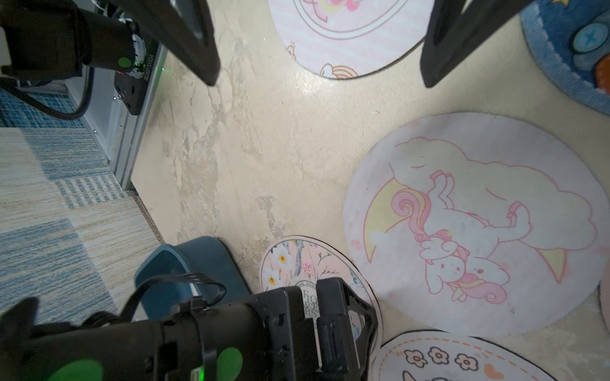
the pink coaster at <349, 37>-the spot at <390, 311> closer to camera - the pink coaster at <349, 37>
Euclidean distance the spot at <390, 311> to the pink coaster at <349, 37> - 0.24 m
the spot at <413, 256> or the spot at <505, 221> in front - the spot at <505, 221>
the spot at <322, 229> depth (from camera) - 0.24 m
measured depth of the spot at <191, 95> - 0.29 m
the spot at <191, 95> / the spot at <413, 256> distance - 0.33 m
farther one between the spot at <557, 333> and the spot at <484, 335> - the spot at <484, 335>
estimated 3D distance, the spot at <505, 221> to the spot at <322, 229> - 0.15 m
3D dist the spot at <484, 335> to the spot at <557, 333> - 0.04 m
